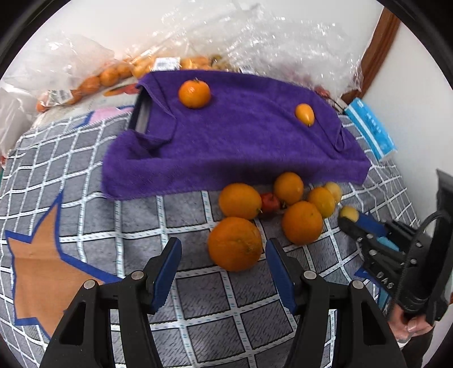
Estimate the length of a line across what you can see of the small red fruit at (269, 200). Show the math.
Physical span: about 1.8 cm
Edges: (269, 192), (271, 212)
Span in pixels = sqrt((271 - 269)^2 + (212 - 192)^2) = 20 px
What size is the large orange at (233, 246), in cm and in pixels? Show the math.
Physical span: about 3.9 cm
Edges: (217, 265), (254, 224)
Span in pixels = sqrt((254 - 217)^2 + (265 - 224)^2) = 55 px
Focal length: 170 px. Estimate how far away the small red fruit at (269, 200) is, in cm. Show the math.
Distance = focal length * physical span / span in pixels = 170 * 1.8 / 20 = 15.3 cm
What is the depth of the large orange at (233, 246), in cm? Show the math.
Distance = focal length * physical span / span in pixels = 170 * 3.9 / 55 = 12.1 cm
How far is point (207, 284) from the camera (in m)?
0.121
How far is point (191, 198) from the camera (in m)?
0.156
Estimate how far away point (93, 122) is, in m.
0.180
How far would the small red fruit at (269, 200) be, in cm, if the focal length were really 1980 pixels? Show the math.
Distance = focal length * physical span / span in pixels = 1980 * 1.8 / 20 = 178.2 cm
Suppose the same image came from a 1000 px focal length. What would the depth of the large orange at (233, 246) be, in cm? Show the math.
Distance = focal length * physical span / span in pixels = 1000 * 3.9 / 55 = 70.9 cm
